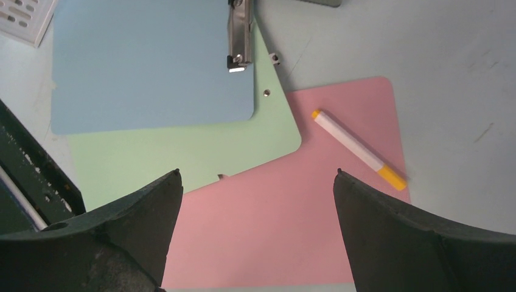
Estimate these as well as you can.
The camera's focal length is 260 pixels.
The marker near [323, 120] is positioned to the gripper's right.
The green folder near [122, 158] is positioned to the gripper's left.
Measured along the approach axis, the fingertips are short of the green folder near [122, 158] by 0.124 m.
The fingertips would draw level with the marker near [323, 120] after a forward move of 0.121 m.
